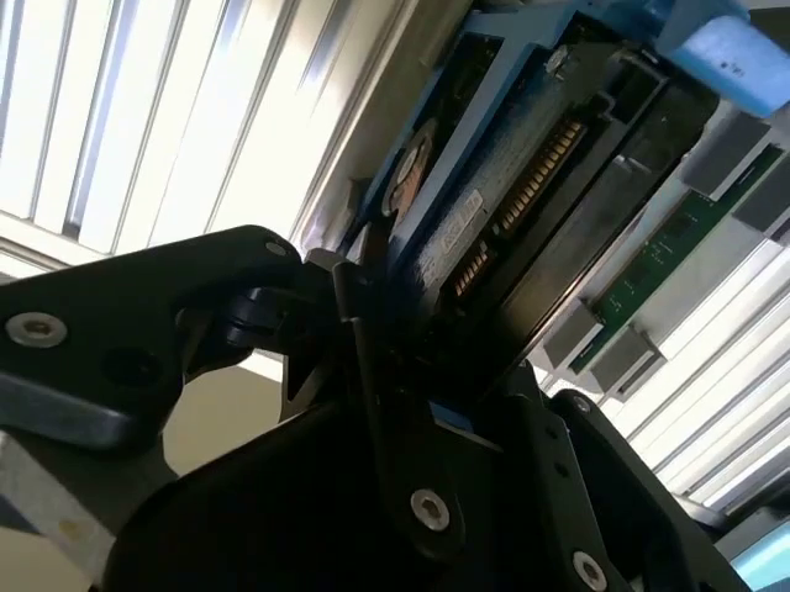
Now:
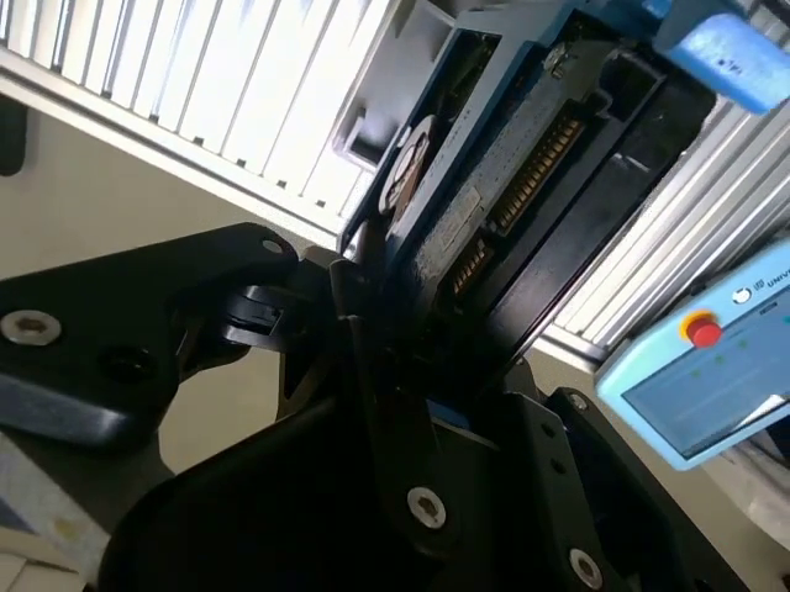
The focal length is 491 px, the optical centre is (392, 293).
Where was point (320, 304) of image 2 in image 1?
on the gripper
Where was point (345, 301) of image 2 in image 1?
on the gripper
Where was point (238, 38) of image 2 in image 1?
[115, 61]
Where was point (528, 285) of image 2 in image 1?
moved
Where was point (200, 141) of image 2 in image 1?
[73, 233]
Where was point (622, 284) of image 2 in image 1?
[757, 435]
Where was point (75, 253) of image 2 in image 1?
hidden
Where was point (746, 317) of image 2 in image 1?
out of view
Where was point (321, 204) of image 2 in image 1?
hidden
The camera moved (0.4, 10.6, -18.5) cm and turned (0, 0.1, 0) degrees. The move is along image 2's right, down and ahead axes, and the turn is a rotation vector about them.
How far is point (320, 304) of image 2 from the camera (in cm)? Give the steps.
In image 1: it moves with the camera, so can't triangulate
Depth ≈ 11.2 cm
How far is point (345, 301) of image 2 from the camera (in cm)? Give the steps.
In image 1: it moves with the camera, so can't triangulate
Depth ≈ 11.0 cm
